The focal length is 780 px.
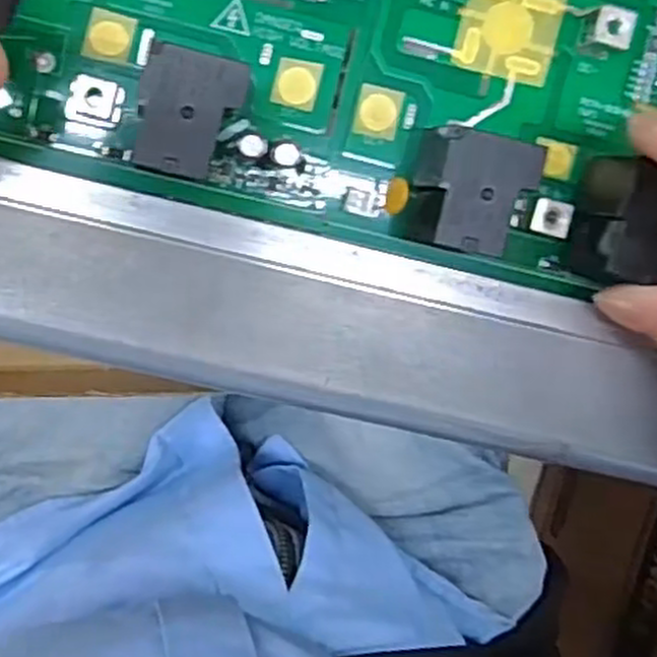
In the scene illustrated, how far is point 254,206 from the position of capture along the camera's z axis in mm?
221

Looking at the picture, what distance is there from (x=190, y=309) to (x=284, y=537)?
0.177 m

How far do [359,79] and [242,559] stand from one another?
20.7cm

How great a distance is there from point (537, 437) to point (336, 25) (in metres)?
0.130

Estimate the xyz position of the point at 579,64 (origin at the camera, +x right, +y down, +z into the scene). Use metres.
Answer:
(0.070, -0.076, 0.234)

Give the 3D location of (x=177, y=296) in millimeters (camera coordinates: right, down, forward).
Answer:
(-41, -9, 207)

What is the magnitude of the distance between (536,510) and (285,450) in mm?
442

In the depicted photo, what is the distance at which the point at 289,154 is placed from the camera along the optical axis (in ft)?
0.677

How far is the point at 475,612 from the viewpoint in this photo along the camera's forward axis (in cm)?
40.7

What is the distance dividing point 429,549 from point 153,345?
0.809ft

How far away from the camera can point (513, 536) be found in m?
0.428

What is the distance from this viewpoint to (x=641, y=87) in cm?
24.0

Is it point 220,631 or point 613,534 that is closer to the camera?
point 220,631

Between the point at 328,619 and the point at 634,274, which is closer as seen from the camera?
the point at 634,274

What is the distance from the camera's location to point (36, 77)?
19.8cm

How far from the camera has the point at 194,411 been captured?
15.62 inches

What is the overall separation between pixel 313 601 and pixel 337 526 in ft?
0.122

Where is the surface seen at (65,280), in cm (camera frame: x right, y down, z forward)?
(-7.0, -1.3, 19.9)

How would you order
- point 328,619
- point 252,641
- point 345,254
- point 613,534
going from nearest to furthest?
point 345,254 < point 252,641 < point 328,619 < point 613,534

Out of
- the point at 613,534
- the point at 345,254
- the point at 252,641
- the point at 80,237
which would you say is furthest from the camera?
the point at 613,534

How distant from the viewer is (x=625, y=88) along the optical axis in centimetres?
24.0

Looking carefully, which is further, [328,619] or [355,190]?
[328,619]

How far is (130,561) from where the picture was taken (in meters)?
0.331
